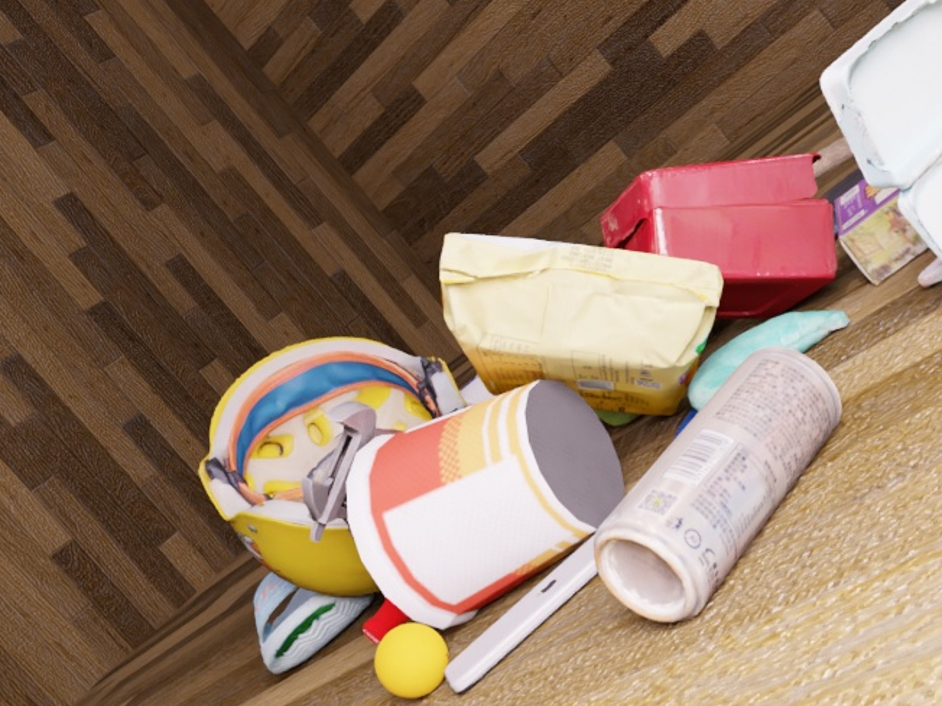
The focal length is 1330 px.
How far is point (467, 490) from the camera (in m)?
0.726
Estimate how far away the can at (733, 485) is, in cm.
57.8
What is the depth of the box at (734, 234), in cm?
88.6
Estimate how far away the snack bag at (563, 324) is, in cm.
82.8
